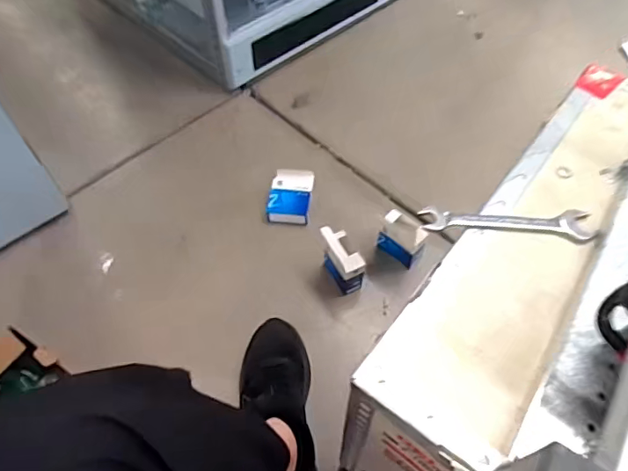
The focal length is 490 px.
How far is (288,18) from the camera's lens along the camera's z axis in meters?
1.164

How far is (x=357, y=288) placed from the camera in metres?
0.902

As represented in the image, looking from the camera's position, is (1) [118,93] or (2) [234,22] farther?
(1) [118,93]

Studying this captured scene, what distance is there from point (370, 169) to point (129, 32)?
82.8 centimetres

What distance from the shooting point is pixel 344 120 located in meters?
1.168

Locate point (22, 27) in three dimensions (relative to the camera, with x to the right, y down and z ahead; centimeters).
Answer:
(-78.9, -56.3, 132.0)

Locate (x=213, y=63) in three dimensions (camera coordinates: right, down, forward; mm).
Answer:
(-243, -415, 1178)

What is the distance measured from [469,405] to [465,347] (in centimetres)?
4.3

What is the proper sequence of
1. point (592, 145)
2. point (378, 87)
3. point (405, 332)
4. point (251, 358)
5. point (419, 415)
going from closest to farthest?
point (419, 415) → point (405, 332) → point (592, 145) → point (251, 358) → point (378, 87)

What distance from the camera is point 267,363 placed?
73.0cm

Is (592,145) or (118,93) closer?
(592,145)

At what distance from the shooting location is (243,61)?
1146 millimetres

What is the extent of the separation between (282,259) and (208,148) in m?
0.329

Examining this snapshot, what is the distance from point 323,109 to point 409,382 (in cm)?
92.5

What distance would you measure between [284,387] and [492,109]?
2.558ft

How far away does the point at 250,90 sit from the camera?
1208mm

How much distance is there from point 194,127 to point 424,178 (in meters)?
0.539

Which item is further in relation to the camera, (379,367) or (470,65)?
(470,65)

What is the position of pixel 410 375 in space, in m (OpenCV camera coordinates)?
(0.071, 0.103, 0.358)

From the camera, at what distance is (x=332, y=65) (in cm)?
126.9

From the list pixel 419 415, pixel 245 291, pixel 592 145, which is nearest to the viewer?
pixel 419 415

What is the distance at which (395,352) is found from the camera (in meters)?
0.369

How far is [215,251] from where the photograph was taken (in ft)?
3.159
